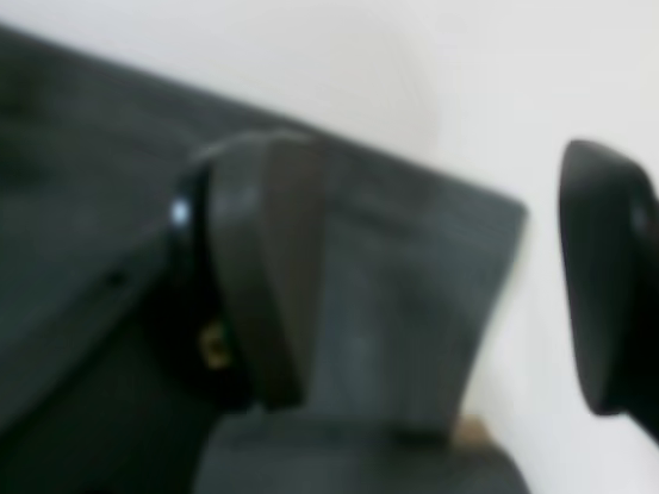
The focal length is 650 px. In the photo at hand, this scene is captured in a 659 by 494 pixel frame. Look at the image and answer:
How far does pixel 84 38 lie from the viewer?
16.1 centimetres

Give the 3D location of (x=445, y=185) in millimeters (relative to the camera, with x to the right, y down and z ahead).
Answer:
(28, -15, 156)

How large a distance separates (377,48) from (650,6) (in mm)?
71

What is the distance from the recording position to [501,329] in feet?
0.510

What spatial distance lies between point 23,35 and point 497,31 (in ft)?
0.360

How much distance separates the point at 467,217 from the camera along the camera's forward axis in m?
0.156

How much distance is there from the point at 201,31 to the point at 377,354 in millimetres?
87

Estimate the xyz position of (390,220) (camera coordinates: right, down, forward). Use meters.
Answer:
(0.015, -0.006, 0.158)

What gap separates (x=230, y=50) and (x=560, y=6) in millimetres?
82

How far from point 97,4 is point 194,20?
0.022 m

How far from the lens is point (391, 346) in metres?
0.158

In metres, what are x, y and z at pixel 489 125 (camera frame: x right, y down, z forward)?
(0.040, -0.030, 0.157)

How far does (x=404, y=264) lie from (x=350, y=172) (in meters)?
0.026

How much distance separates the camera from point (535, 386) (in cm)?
15.4

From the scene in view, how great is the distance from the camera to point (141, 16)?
16.1 cm

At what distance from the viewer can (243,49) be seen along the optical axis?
6.29 inches

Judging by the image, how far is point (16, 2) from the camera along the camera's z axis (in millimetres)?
162

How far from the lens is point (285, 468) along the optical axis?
6.13 inches
